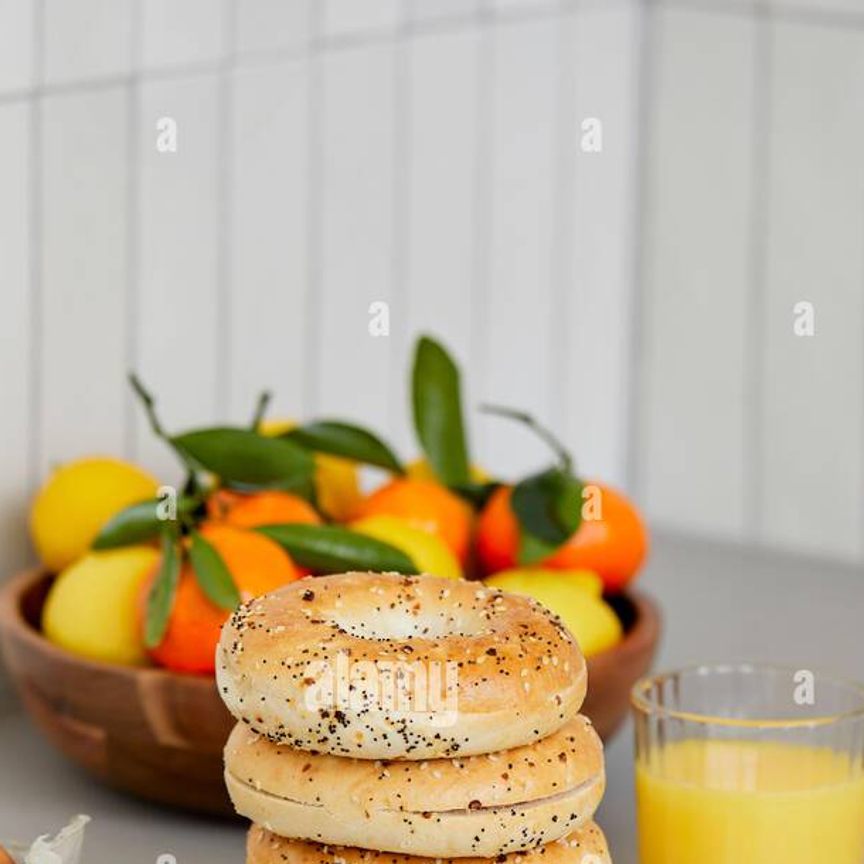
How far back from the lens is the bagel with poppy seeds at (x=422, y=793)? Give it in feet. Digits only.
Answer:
4.1
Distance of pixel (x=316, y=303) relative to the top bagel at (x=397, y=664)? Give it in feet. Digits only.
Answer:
1.9
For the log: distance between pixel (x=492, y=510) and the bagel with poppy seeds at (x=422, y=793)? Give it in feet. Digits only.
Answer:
1.2
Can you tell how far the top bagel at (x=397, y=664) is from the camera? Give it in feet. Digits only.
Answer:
4.1
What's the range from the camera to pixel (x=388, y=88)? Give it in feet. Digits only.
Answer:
5.9
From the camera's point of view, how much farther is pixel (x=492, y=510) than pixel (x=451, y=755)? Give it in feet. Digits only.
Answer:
1.1
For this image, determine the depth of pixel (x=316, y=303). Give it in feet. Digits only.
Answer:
5.9
